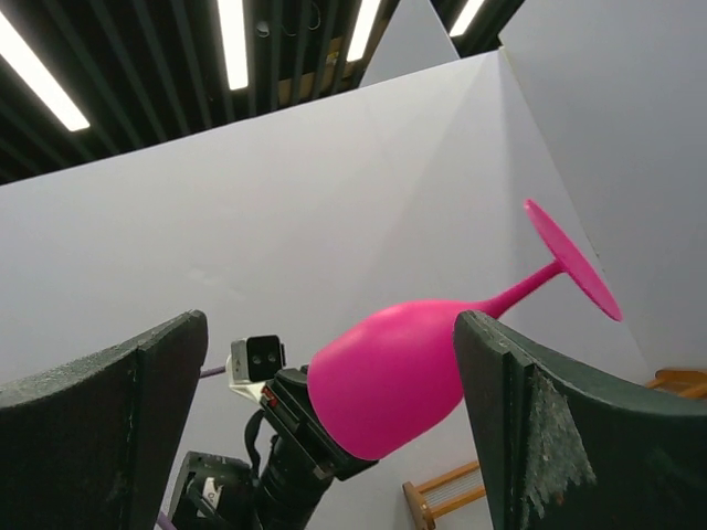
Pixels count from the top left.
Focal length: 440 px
1. you're the gripper. is the stem @ (509, 300) less than 7 cm from your fingertips?
A) No B) Yes
A
